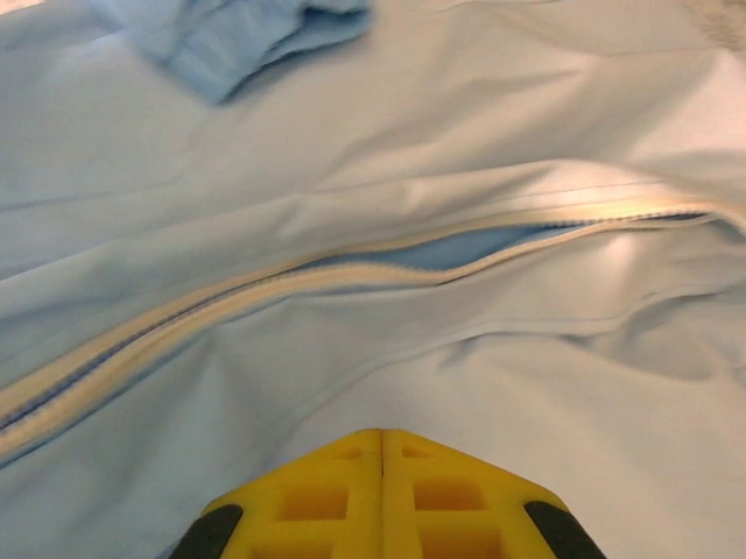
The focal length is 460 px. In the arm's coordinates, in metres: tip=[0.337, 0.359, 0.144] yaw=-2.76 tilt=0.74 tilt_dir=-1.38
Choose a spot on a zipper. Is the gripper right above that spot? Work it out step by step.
Zipper: pixel (351, 274)
Where the gripper would land: (339, 433)
Error right in the image ≈ 0.004 m
Error up in the image ≈ 0.065 m
Image right, in the arm's axes = (cos(yaw), sin(yaw)) = (cos(-2.76), sin(-2.76)) = (-0.928, -0.372)
Image up, in the arm's axes = (-sin(yaw), cos(yaw)) = (0.372, -0.928)
Move = error right * image right + error up * image up = 0.004 * (-0.928, -0.372) + 0.065 * (0.372, -0.928) = (0.020, -0.062) m
New position = tip + move = (0.337, 0.359) + (0.020, -0.062) = (0.357, 0.297) m
Length of the move = sqrt(0.020^2 + (-0.062)^2) = 0.065 m
Lined up (within 0.02 m)? 0.065 >= 0.02, so no
